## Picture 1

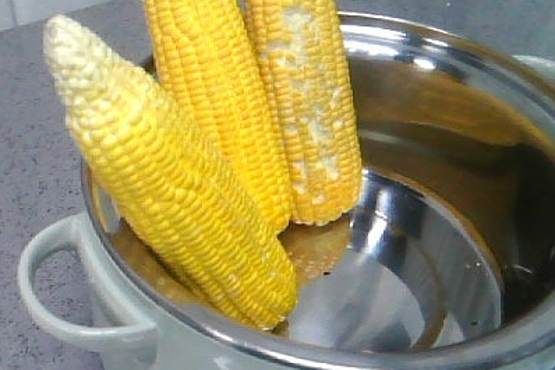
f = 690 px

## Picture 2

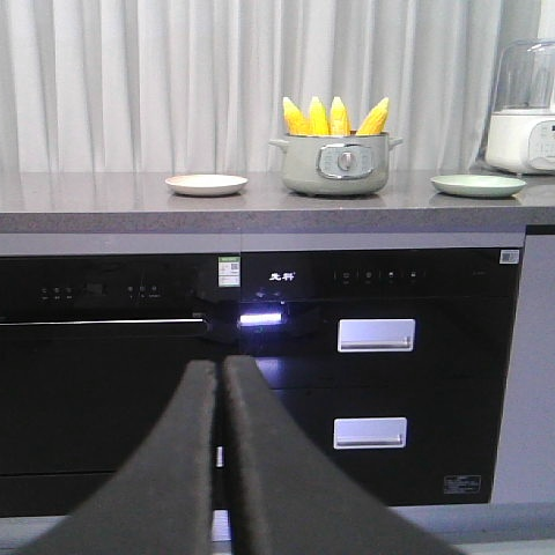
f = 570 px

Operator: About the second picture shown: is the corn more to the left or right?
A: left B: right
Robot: B: right
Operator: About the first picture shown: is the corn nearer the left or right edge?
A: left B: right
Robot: A: left
